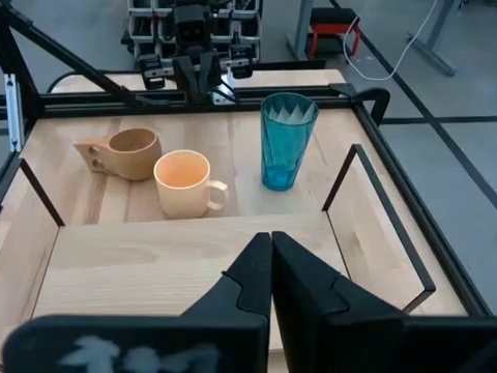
### Compute the distance along the gripper's forward axis from the finger tips to the pale handle at pixel <215, 206>.
Options: 406 mm | 232 mm
406 mm

### Left or right of the claw is the pale handle at pixel <215, 206>?
Options: left | right
left

